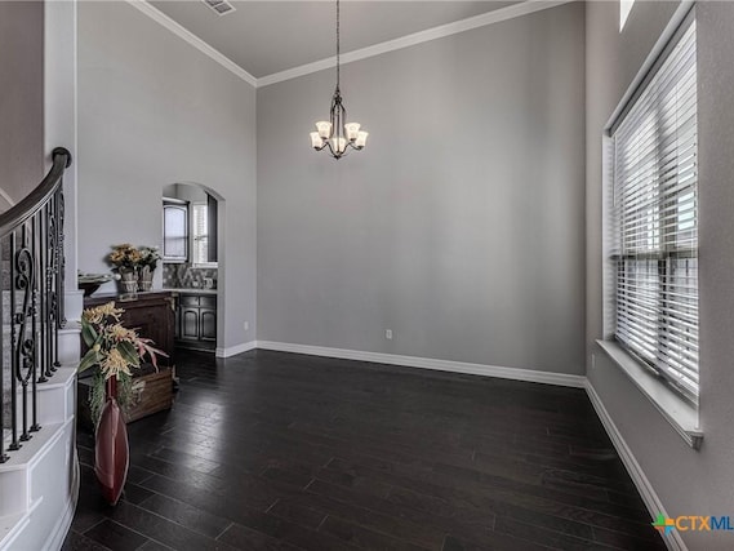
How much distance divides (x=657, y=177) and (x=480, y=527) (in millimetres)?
2257

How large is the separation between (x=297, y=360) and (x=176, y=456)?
2588 mm

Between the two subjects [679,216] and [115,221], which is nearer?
[679,216]

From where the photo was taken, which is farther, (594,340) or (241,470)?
(594,340)

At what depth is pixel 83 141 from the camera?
11.7 feet

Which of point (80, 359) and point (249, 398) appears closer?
point (80, 359)

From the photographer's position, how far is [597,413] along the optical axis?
344 centimetres

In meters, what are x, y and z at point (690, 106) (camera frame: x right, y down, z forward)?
(1.56, -0.82, 1.90)

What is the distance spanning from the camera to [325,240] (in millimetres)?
5403

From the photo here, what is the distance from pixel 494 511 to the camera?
2.11m

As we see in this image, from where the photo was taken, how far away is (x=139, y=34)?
4097mm

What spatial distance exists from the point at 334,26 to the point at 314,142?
164 cm

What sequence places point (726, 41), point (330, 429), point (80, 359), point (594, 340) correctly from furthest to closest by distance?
point (594, 340)
point (330, 429)
point (80, 359)
point (726, 41)

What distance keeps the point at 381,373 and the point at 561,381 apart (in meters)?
2.00

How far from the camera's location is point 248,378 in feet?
14.2

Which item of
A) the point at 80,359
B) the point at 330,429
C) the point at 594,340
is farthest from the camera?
the point at 594,340

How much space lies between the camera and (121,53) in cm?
390

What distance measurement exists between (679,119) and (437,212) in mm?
2827

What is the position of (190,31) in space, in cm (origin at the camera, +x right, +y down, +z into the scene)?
(-222, -305, 462)

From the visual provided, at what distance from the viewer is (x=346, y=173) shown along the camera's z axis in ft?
17.2

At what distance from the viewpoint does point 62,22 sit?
7.61ft

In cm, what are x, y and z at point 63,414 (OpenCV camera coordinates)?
(-151, 70, 181)

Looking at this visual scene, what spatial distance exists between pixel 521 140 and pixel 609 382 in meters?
2.72
